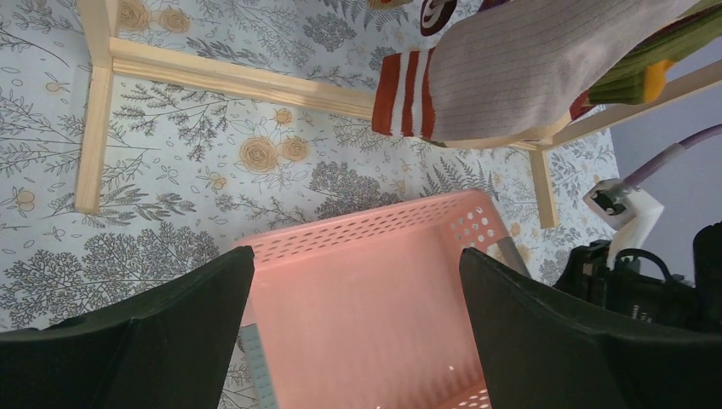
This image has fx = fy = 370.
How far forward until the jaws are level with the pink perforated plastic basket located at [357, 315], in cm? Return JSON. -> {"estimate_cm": 7.8}
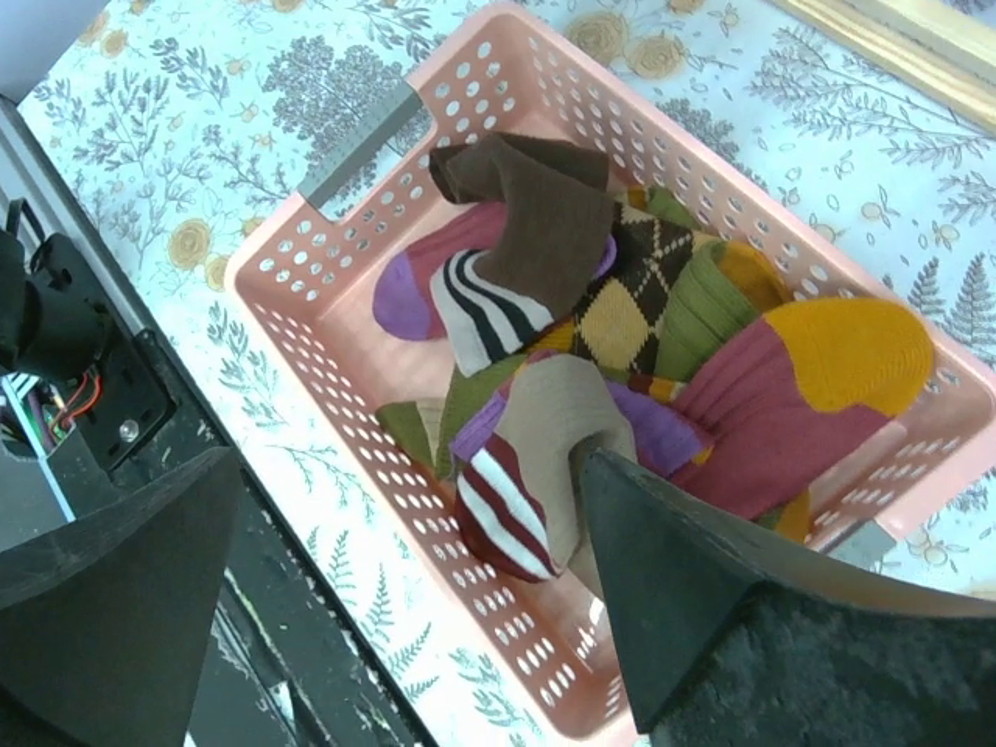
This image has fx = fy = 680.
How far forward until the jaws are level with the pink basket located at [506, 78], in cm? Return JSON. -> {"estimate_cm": 28.8}
